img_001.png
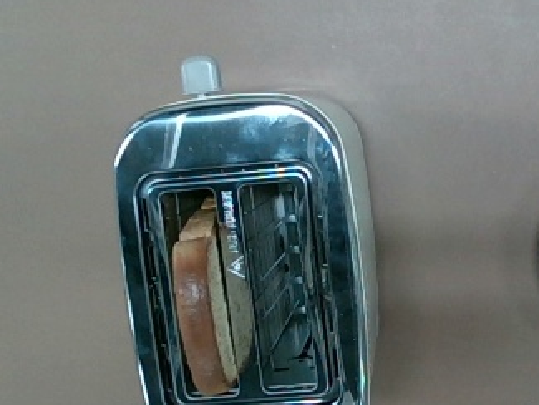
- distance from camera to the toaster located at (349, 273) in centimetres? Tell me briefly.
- Close to 41.2 cm.
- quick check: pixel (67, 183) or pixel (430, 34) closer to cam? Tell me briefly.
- Pixel (430, 34).
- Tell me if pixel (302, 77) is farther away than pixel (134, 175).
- yes
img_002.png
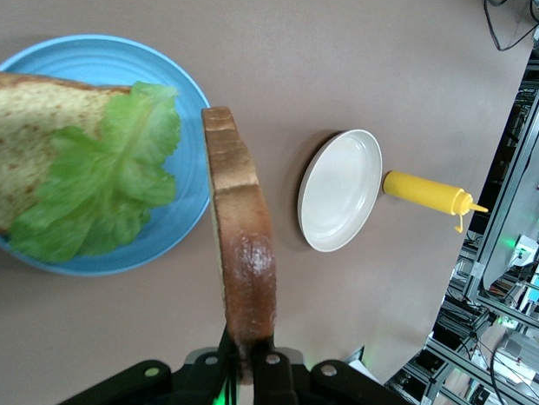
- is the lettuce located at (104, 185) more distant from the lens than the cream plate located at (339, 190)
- no
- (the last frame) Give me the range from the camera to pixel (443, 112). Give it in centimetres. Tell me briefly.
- I'd estimate 75.3 cm.
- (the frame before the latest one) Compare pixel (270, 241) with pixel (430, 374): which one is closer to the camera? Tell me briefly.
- Should be pixel (270, 241).
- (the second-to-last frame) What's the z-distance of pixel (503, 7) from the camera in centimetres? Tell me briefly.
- The depth is 53.1 cm.
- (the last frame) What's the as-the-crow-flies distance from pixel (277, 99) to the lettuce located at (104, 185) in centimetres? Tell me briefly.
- I'd say 23.7 cm.
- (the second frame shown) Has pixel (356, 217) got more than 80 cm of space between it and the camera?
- no
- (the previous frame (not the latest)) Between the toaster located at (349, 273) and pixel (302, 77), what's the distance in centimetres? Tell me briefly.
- That's roughly 22.9 cm.
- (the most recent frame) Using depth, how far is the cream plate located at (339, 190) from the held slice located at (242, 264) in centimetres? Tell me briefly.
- Best guess: 47.0 cm.
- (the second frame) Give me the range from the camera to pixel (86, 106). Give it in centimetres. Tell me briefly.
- 23.7 cm.
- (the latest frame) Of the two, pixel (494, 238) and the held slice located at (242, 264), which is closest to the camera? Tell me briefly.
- The held slice located at (242, 264) is closer.
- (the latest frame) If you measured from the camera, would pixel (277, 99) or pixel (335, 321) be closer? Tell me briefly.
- Looks like pixel (277, 99).
